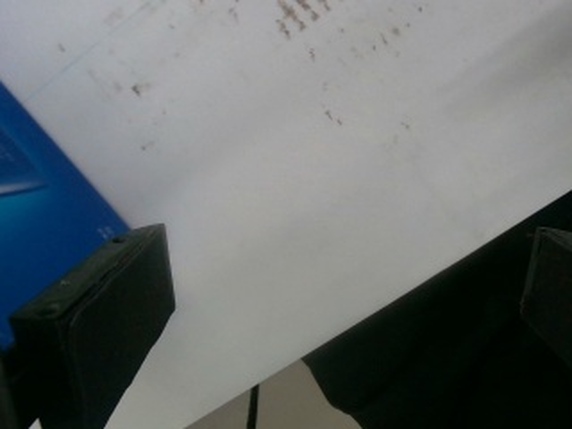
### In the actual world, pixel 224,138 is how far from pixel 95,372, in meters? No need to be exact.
About 0.25 m.

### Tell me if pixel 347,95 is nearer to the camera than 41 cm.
Yes.

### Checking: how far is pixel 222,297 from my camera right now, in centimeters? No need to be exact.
About 34 cm.

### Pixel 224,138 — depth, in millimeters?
About 302 mm.

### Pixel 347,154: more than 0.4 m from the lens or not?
No.

